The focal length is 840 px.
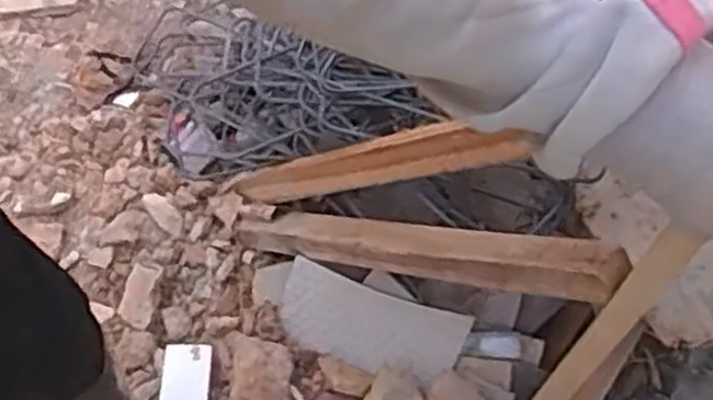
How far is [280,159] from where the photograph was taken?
4.458ft

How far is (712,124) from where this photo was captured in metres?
0.270

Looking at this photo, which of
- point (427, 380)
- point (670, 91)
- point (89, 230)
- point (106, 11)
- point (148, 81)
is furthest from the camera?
point (106, 11)

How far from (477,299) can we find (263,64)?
0.503 m

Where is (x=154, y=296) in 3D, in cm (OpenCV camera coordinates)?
(-33.1, 15.8, 136.6)

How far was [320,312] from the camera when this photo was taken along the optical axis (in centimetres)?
133.3

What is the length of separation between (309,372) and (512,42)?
1.082 m

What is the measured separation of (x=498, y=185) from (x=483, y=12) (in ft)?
3.308

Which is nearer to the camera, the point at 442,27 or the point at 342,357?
the point at 442,27

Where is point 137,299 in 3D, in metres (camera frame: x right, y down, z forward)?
(-0.355, 0.162, 1.355)

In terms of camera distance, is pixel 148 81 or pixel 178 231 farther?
pixel 148 81

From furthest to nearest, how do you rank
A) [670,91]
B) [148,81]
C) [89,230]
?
1. [148,81]
2. [89,230]
3. [670,91]

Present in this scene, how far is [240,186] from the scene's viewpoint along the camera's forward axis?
4.716ft

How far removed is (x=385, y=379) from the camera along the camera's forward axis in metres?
1.274

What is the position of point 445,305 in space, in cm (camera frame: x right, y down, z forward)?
(13.9, 16.4, 130.2)

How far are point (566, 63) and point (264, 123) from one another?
1.196 metres

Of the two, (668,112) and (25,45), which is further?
(25,45)

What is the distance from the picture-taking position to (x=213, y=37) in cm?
159.7

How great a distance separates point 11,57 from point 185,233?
1.816ft

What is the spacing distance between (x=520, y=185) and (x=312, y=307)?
380 mm

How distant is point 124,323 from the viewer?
134.4 centimetres

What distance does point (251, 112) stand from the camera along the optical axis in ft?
4.745

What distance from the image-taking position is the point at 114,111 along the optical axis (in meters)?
1.552
